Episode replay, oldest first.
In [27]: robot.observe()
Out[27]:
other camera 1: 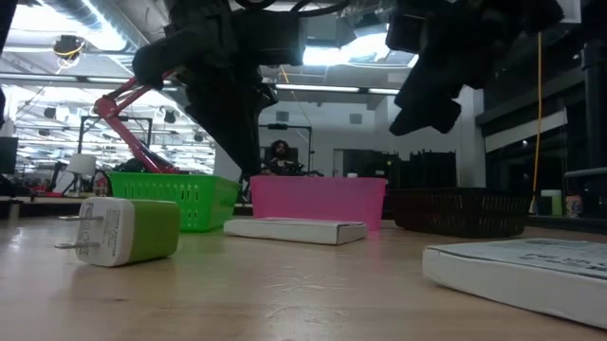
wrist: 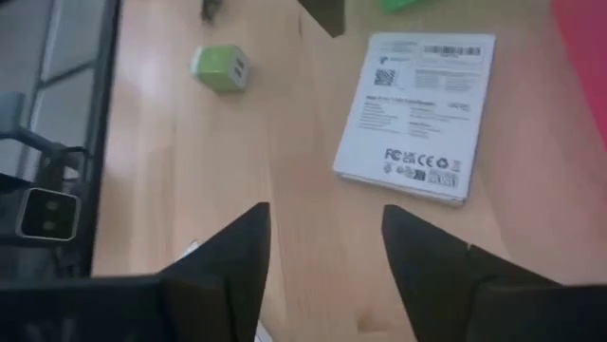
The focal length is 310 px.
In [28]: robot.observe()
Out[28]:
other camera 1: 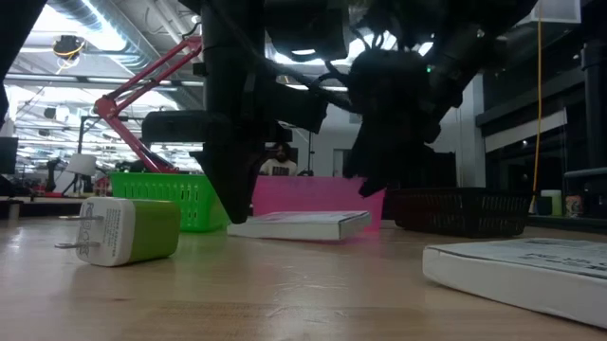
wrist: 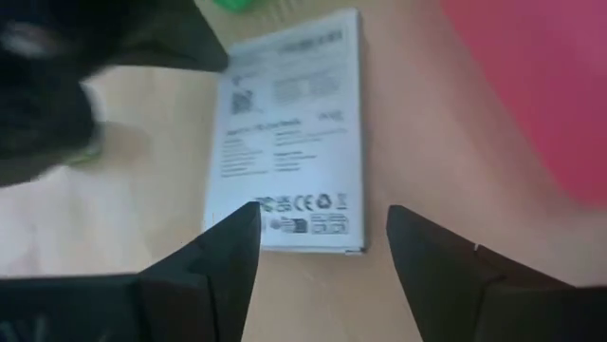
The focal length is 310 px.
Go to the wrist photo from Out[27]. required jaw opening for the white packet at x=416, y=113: 8.1 centimetres.
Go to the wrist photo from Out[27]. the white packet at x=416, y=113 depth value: 19.9 centimetres.
